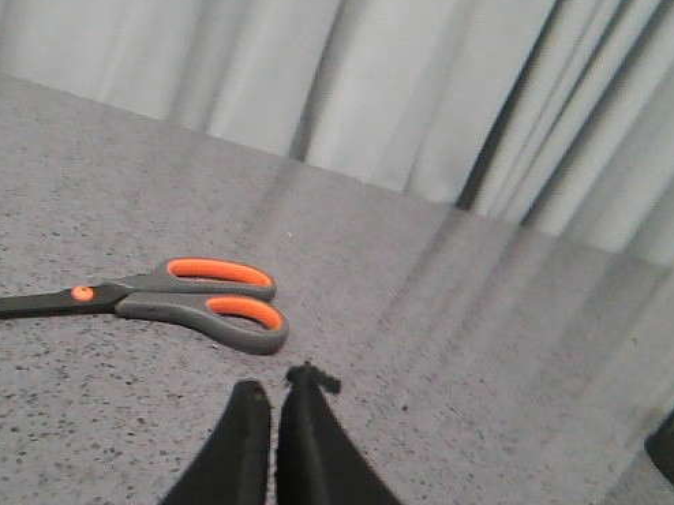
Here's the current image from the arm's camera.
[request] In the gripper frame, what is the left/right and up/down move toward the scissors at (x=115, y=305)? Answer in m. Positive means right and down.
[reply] (-0.077, 0.075)
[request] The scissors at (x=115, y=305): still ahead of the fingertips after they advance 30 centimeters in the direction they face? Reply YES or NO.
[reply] NO
